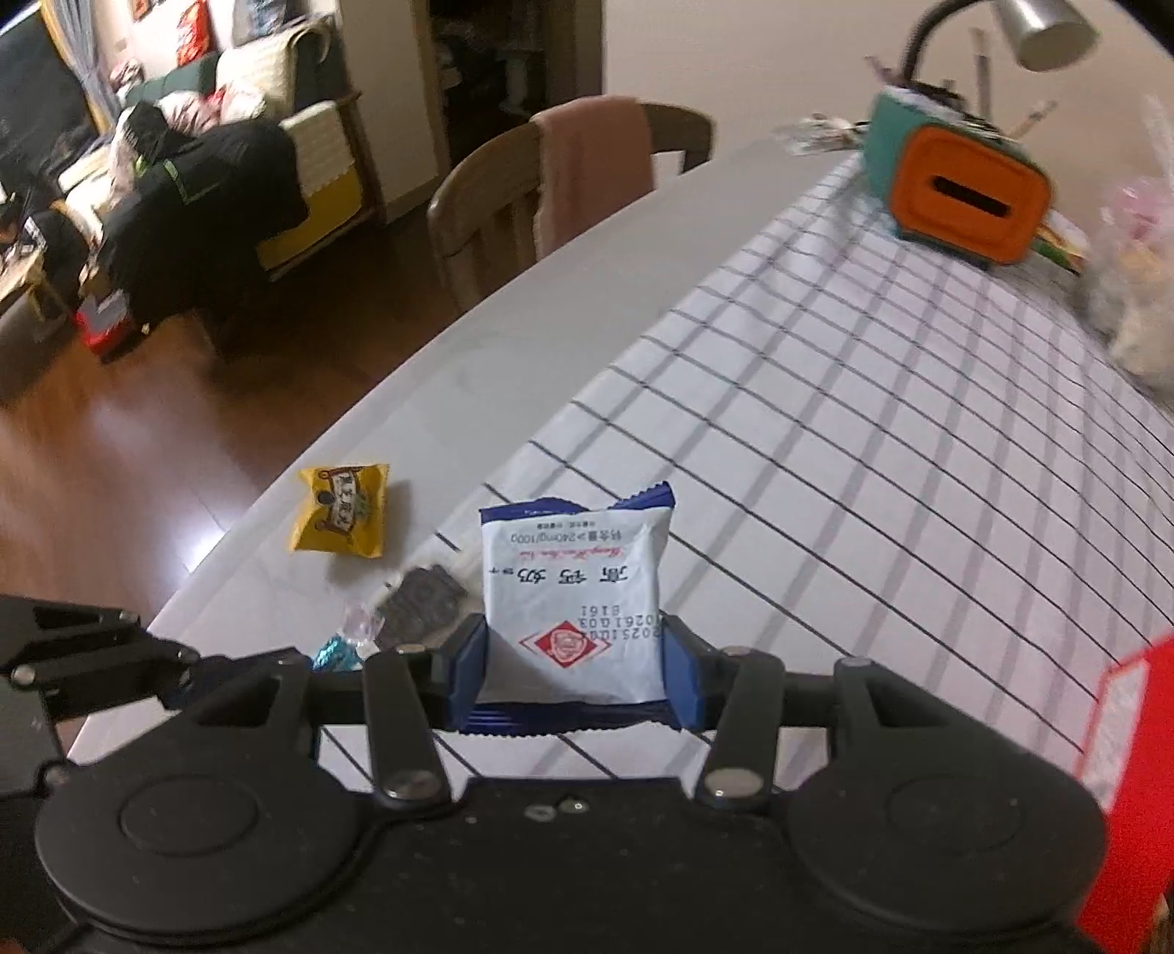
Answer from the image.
### What's the actual width across the white packet in inches?
1.8 in.

### How far from the camera would you say the white packet is in inches?
5.5 in.

